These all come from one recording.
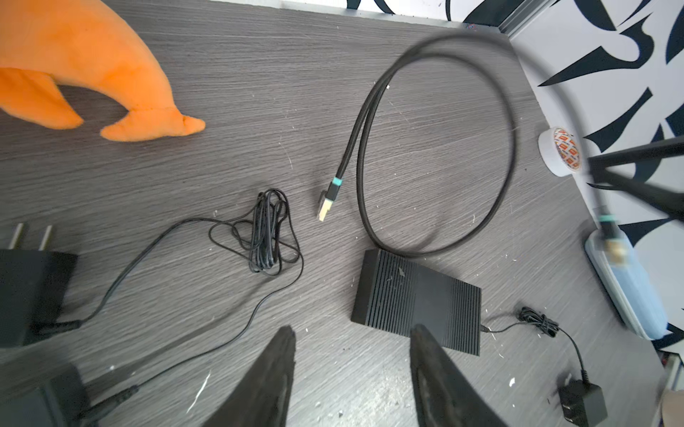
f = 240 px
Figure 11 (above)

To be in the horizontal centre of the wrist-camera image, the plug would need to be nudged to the left.
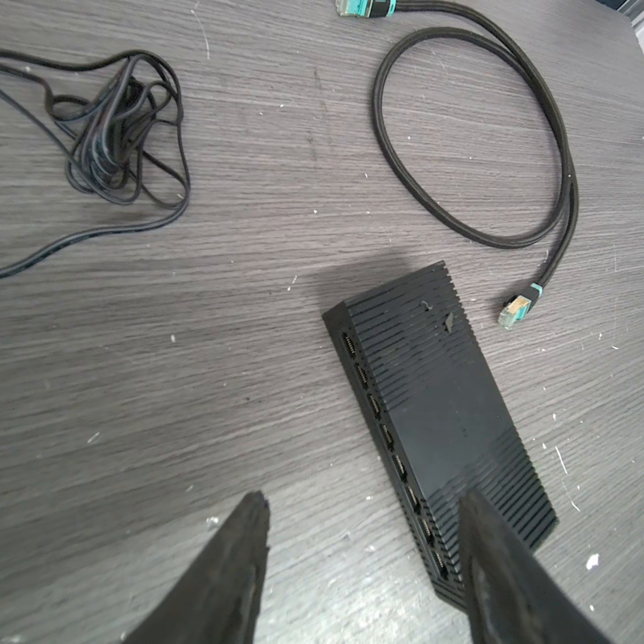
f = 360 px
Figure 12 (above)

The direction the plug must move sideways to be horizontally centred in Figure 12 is left.
